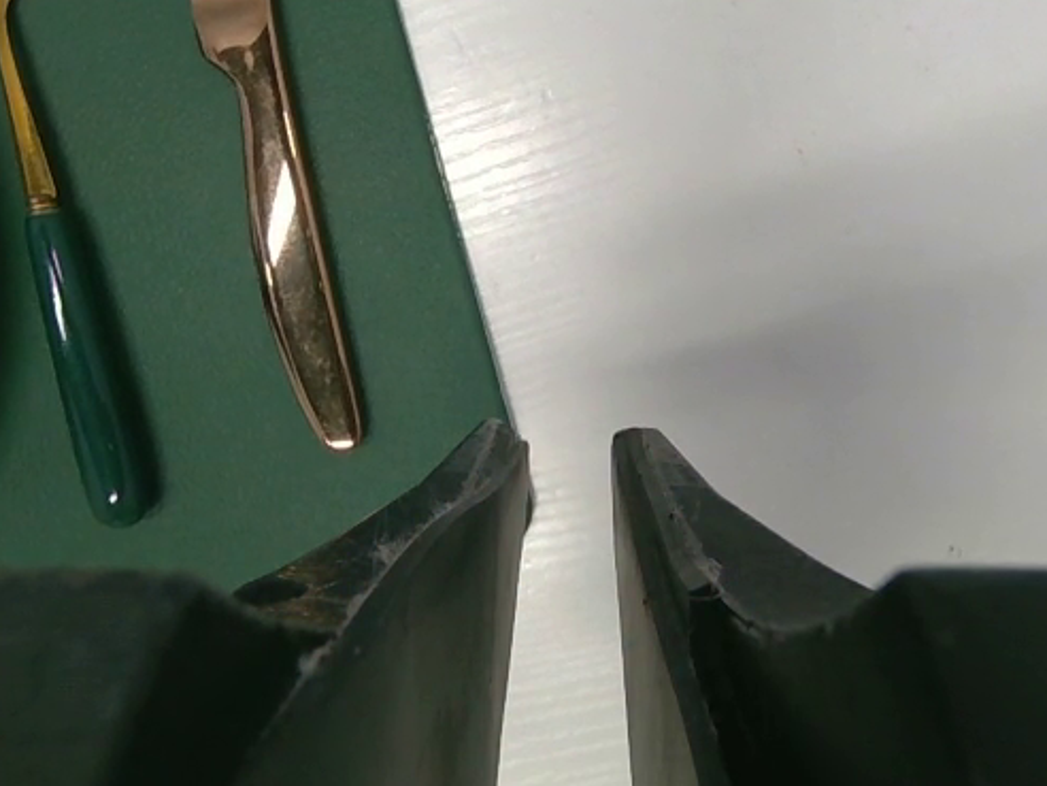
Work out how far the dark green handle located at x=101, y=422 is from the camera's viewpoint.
20.8 centimeters
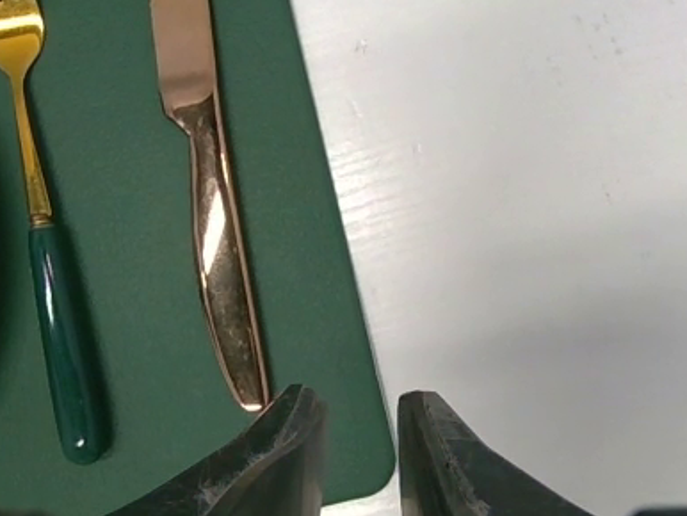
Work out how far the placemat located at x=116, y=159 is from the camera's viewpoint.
23.4 centimeters
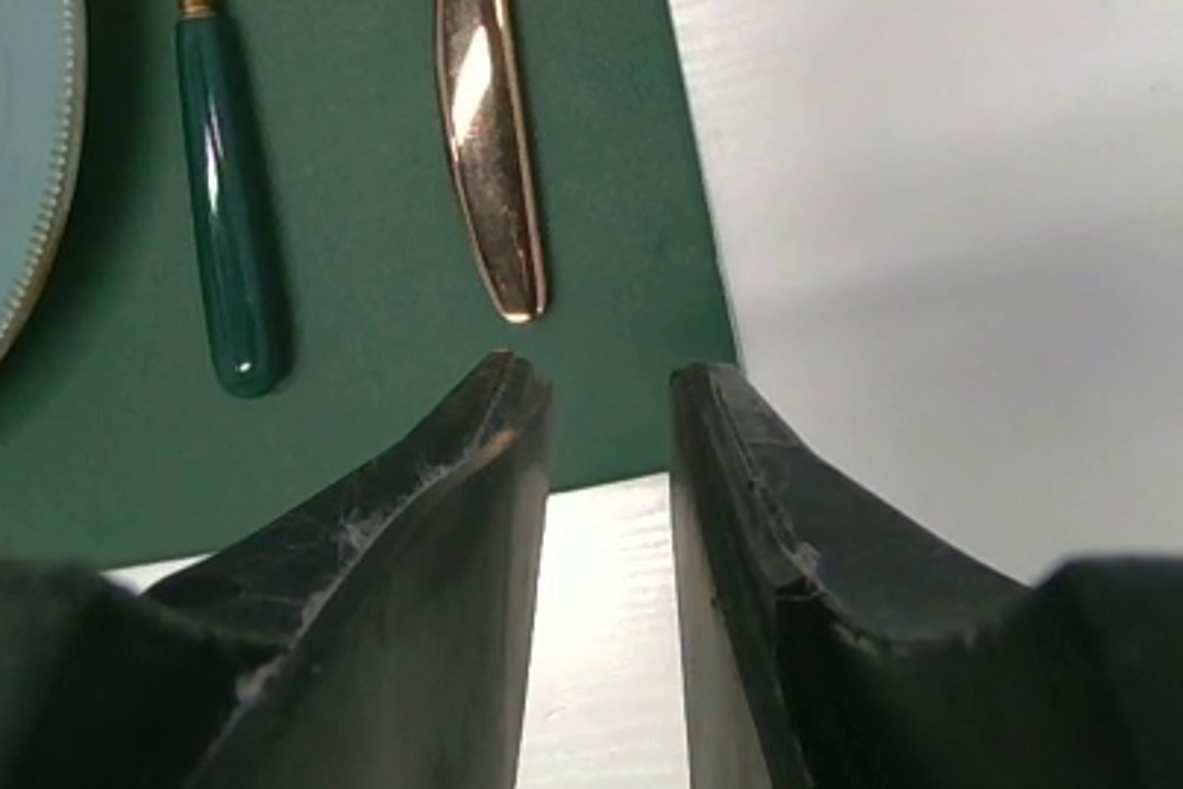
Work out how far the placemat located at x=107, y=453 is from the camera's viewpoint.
25.8 centimeters
